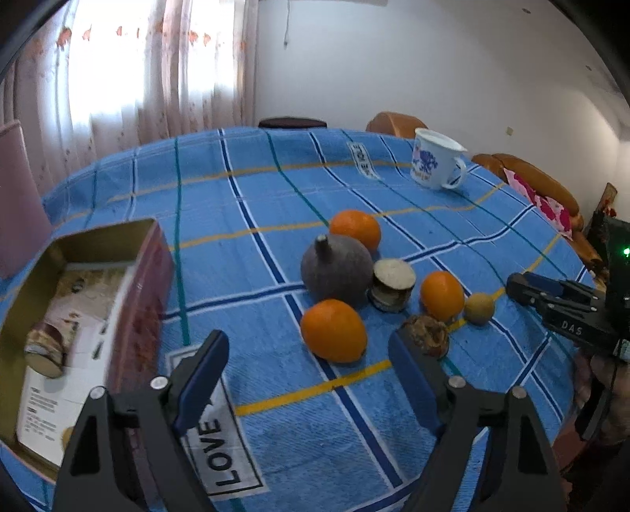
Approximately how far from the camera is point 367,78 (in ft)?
5.761

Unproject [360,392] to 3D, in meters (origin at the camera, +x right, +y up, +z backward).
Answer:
(0.030, -0.072, -0.125)

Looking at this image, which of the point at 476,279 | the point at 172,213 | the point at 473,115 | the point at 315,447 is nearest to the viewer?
the point at 315,447

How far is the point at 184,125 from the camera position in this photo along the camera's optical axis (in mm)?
1194

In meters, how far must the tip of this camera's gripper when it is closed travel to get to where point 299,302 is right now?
0.044

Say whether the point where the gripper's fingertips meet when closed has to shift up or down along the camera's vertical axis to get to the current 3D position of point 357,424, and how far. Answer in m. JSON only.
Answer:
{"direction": "down", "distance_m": 0.049}

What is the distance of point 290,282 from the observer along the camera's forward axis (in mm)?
186

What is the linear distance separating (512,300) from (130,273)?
0.372 metres

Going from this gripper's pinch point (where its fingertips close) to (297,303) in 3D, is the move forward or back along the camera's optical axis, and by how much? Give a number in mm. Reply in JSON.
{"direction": "forward", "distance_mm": 42}

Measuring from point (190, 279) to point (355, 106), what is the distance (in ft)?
8.183

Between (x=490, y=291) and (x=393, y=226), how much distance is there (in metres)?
0.132

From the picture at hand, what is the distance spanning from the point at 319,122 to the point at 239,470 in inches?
89.38

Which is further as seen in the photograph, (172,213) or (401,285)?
(172,213)

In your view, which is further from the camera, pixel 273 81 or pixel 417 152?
pixel 273 81

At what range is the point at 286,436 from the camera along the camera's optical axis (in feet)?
0.338

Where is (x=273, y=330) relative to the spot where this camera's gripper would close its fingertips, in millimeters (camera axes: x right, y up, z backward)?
(-22, -5, -24)

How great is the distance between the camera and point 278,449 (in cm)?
9.7

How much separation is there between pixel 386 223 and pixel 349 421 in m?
0.217

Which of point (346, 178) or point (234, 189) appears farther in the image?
point (346, 178)

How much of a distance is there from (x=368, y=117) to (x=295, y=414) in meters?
2.576

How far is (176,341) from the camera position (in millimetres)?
139

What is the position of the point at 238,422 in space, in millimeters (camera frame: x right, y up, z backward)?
(-37, -81, -106)

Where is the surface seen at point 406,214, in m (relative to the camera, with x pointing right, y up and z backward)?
(0.128, 0.072, -0.288)

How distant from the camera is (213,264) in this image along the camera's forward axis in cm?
19.4

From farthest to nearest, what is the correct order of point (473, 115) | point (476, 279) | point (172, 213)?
point (473, 115) → point (172, 213) → point (476, 279)

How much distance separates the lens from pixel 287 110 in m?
2.079

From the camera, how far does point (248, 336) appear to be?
148 millimetres
